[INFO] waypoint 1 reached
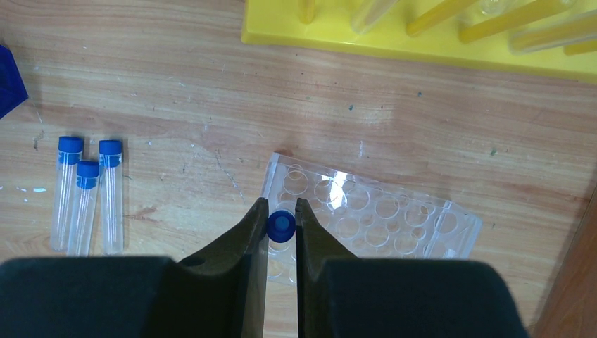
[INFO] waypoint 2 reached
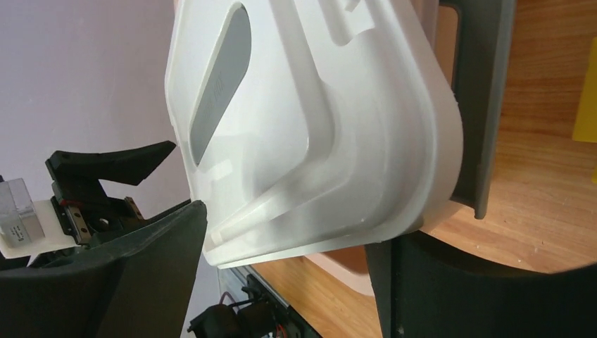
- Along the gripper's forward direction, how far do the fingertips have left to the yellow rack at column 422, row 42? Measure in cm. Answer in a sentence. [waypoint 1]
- Depth-wise, along the approach, the yellow rack at column 422, row 42 lies in front of the fingers by 9.1 cm.
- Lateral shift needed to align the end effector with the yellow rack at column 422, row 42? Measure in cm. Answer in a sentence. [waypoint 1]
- The lateral move that lines the hand up with the yellow rack at column 422, row 42 is 8.1 cm to the right.
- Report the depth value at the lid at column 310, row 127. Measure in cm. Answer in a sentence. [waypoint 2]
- Relative to the camera, the lid at column 310, row 127 sits at a depth of 10.5 cm.
